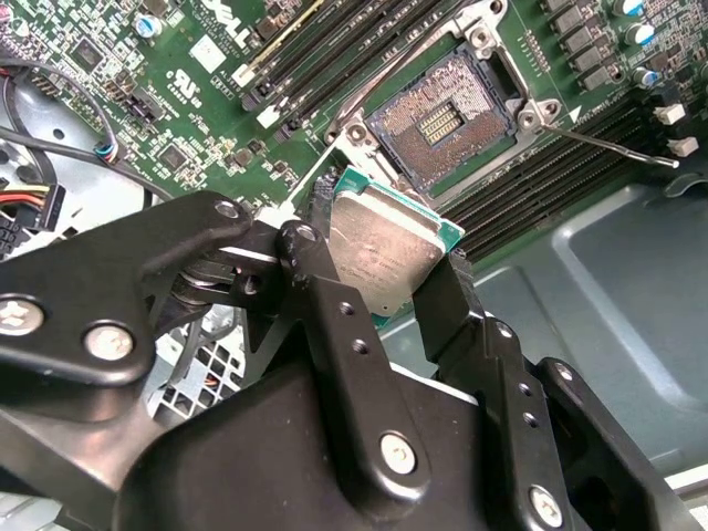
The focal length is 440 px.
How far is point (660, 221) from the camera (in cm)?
21.3
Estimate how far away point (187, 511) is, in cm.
5.0
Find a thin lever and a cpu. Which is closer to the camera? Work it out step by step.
Thin lever: at (610, 144), depth ~ 18.3 cm
Cpu: at (381, 254), depth ~ 14.8 cm
Comparison: 14.8 < 18.3
Closer: cpu
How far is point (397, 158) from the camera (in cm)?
22.7
